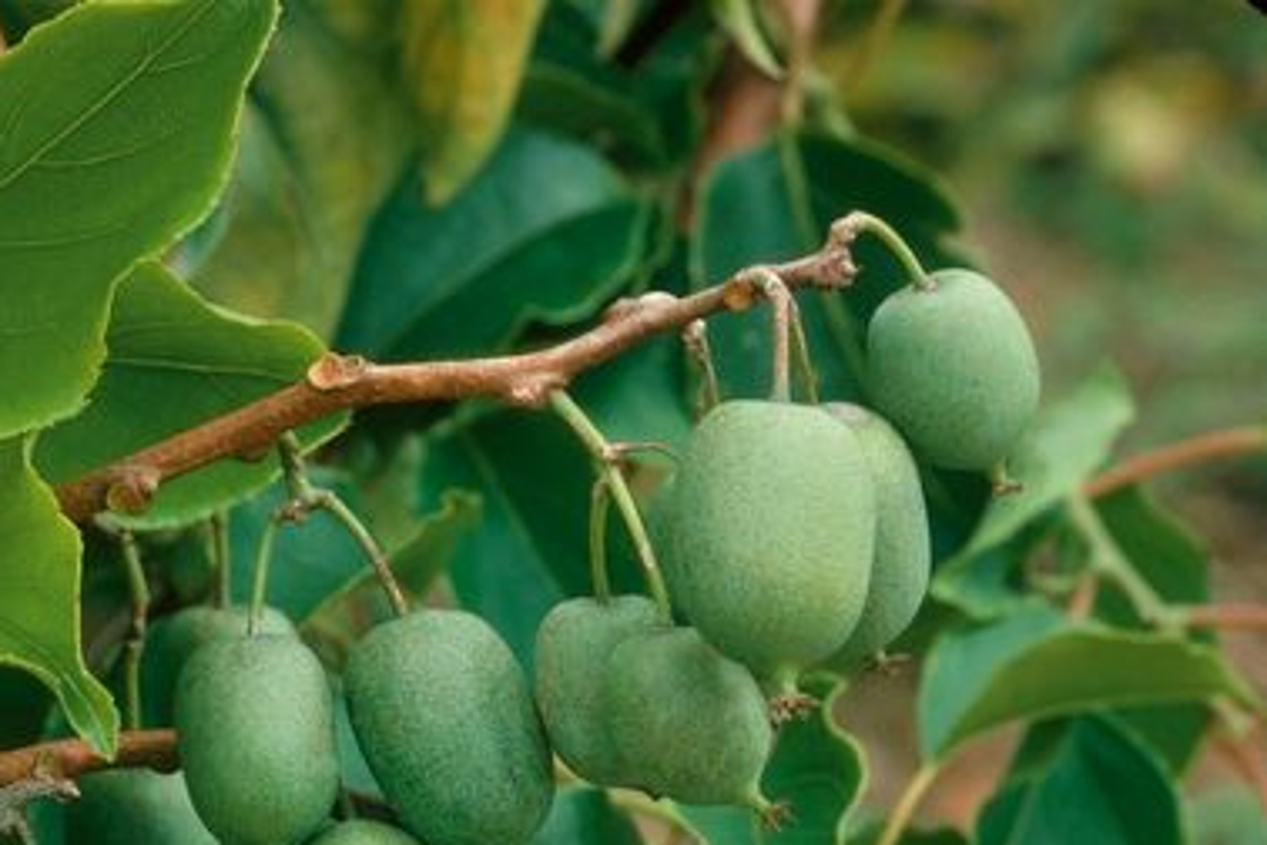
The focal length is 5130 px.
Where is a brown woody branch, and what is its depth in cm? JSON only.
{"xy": [440, 377], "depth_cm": 47.9}
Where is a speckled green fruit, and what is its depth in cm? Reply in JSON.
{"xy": [772, 534], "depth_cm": 45.8}
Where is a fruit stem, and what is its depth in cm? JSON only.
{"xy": [615, 494], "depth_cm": 48.6}
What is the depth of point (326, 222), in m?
0.691
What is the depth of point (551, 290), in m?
0.707
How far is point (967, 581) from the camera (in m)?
0.732
